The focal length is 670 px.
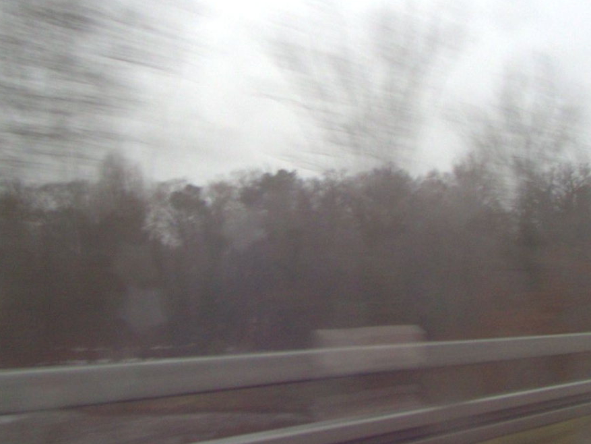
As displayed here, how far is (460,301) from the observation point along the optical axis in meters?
14.2

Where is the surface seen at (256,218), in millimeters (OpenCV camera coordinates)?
(-790, -67, 13394)

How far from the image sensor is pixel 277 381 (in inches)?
2471

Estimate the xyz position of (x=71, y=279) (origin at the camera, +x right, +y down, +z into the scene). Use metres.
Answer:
(-2.20, 0.54, 6.45)

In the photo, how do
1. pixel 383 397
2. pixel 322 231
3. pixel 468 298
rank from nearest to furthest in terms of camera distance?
1. pixel 383 397
2. pixel 322 231
3. pixel 468 298

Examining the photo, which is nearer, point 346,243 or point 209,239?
point 346,243

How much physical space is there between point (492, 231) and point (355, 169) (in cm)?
411

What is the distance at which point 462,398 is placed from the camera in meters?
10.8

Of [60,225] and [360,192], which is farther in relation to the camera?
[360,192]

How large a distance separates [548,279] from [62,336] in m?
11.9

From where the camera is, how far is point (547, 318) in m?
15.6

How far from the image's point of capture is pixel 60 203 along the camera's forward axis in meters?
8.09

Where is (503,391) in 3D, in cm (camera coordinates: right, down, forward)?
(371, 292, 1195)

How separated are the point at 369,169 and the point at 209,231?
2343 inches

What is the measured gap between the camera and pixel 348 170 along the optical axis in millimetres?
12679

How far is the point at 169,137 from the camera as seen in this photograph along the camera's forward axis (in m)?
8.29

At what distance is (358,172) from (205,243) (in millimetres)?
54881

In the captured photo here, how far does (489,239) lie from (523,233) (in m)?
0.78

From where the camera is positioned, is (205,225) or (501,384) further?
(205,225)

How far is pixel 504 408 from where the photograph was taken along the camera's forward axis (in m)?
14.5

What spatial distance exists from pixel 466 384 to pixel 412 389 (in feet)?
12.3

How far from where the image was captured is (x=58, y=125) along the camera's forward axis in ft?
22.4

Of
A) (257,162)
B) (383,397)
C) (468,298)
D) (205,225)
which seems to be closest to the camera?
(383,397)
